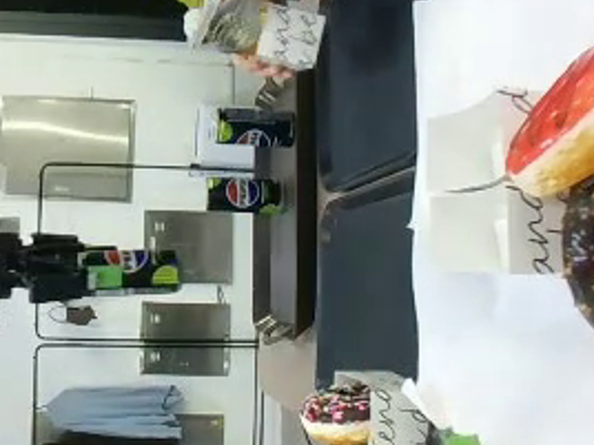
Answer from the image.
further back: pixel column 187, row 375 or pixel column 335, row 202 = pixel column 187, row 375
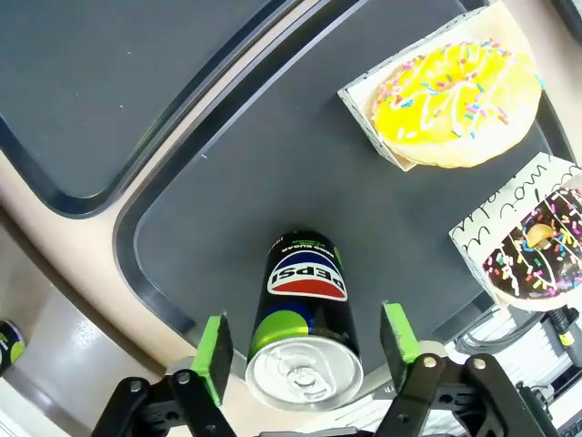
further back: pixel column 53, row 234 or pixel column 132, row 29 = pixel column 53, row 234
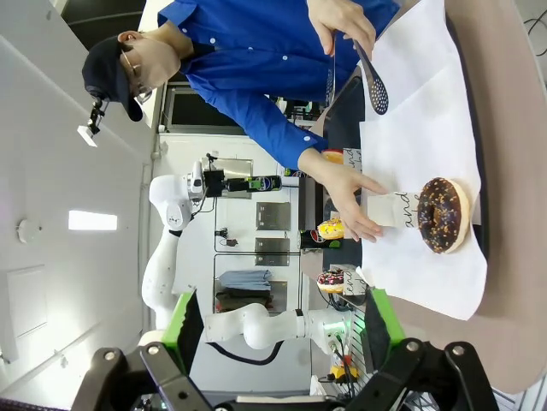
further back: pixel column 261, row 201 or pixel column 514, row 215 = pixel column 261, row 201
